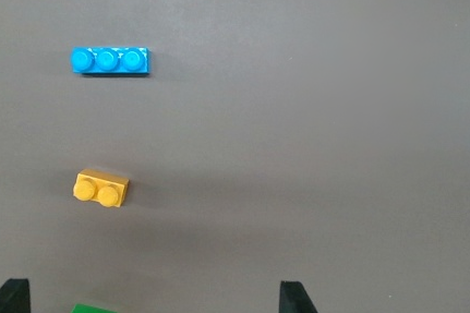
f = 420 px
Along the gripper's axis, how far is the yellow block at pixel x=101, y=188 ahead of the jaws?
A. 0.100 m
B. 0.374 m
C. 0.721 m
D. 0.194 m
B
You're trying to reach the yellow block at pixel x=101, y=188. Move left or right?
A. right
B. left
B
